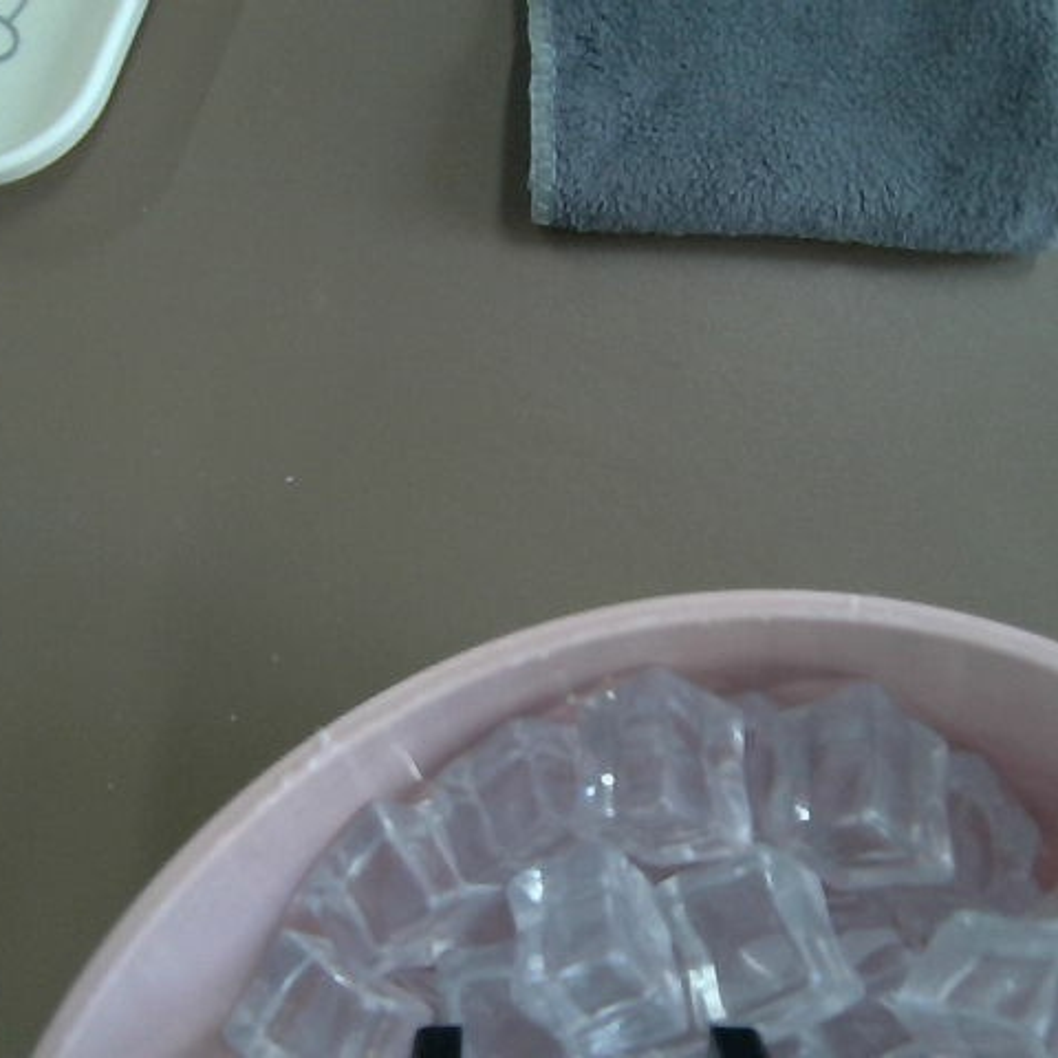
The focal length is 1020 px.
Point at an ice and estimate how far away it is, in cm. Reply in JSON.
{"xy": [596, 970], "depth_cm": 15.0}
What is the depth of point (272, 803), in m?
0.126
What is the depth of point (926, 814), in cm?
15.7
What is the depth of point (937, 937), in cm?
15.3
